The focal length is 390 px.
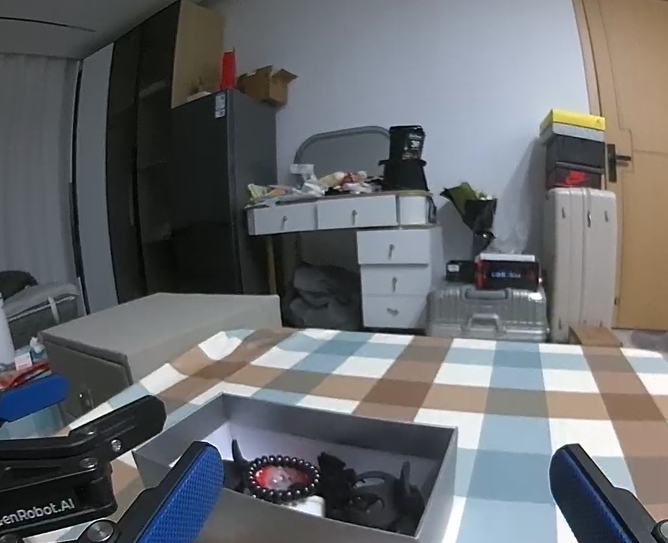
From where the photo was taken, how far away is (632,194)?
1633 millimetres

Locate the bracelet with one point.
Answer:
[283,478]

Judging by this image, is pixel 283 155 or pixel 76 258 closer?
pixel 283 155

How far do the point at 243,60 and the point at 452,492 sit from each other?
2.90 meters

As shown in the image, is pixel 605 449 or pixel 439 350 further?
pixel 439 350

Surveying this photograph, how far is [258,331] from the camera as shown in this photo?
649 millimetres

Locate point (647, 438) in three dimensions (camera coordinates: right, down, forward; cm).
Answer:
(27.0, 13.7, 23.6)

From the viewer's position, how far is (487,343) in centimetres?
52.8

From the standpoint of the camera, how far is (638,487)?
0.18m

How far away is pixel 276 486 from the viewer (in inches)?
8.84

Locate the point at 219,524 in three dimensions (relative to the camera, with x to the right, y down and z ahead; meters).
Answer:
(-0.068, 0.134, 0.177)

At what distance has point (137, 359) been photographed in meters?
0.48

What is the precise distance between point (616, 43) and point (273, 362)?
2392 mm

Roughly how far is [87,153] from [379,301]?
8.632 ft

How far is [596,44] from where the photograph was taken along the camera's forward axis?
1.57 m

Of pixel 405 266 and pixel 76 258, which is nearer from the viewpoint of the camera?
pixel 405 266

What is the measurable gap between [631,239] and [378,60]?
5.744ft

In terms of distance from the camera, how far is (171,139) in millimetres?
2202
